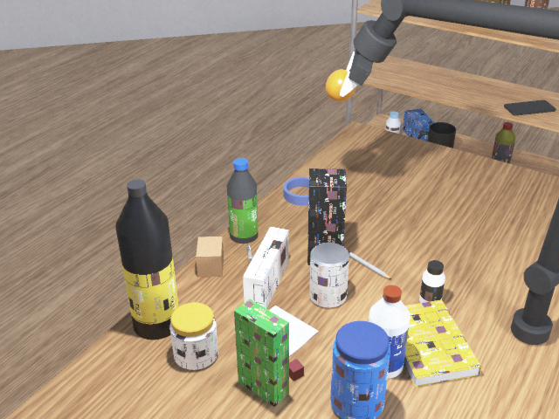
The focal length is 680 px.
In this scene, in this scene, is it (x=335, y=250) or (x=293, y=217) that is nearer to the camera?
(x=335, y=250)

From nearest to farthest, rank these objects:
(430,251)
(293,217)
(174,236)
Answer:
(430,251) → (293,217) → (174,236)

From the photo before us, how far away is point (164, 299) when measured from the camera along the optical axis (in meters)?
1.22

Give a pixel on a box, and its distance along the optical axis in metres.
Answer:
(262, 352), 1.077 metres

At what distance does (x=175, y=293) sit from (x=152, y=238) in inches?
6.09

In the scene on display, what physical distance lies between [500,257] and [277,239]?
1.602 feet

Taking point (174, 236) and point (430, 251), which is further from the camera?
point (174, 236)

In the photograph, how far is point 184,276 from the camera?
1.41 metres

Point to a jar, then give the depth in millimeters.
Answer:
[194, 336], 1149 millimeters

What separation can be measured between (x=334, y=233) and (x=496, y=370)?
0.41 meters

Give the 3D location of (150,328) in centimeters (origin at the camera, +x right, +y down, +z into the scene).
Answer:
(-23.4, 21.6, 124.3)

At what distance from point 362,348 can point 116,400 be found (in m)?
0.43

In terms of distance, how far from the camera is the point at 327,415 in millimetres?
1113

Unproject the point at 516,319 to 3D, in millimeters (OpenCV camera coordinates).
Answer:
(437, 202, 1243)

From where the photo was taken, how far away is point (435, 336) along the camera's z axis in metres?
1.23

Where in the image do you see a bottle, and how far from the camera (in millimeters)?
[432, 282], 1287 millimeters

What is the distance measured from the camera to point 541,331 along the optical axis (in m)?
1.22

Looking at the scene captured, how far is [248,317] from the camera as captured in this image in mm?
1066

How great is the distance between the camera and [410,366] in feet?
3.84

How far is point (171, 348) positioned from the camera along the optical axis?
48.82 inches
